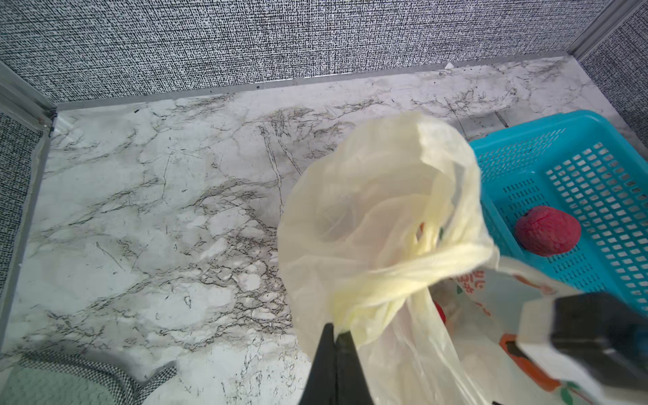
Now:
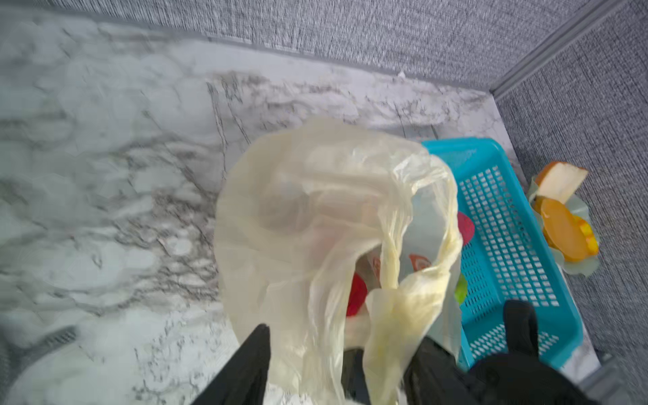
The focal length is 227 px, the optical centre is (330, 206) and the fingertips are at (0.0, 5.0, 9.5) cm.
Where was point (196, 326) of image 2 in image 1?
[271, 360]
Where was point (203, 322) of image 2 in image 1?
[277, 356]
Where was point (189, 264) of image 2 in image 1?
[260, 299]
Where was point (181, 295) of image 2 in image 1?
[255, 329]
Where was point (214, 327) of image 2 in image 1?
[287, 361]
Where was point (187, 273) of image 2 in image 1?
[259, 307]
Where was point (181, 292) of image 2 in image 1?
[255, 327]
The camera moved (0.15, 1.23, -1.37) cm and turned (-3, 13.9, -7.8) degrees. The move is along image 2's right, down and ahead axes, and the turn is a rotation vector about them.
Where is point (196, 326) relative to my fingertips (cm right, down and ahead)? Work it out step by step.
Same point in image 1: (271, 360)
Lens distortion: small, but non-square pixels can throw off triangulation
Estimated depth ≈ 27.6 cm
Right of the camera ≈ -16.4 cm
Down from the camera ≈ 13.7 cm
From the fingertips = (right, down, depth) − fingertips = (-16.4, 13.7, 27.6) − (0.0, 5.0, 9.5) = (-16.4, 8.7, 18.1) cm
Between the fingers? no
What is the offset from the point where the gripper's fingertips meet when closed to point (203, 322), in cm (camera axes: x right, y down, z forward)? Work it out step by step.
Same point in image 1: (277, 356)
Lens distortion: small, but non-square pixels can throw off triangulation
Estimated depth ≈ 27.9 cm
Right of the camera ≈ -15.8 cm
Down from the camera ≈ 13.4 cm
From the fingertips = (right, down, depth) − fingertips = (-15.8, 13.4, 27.9) − (0.0, 5.0, 9.5) = (-15.8, 8.4, 18.4) cm
Between the fingers? no
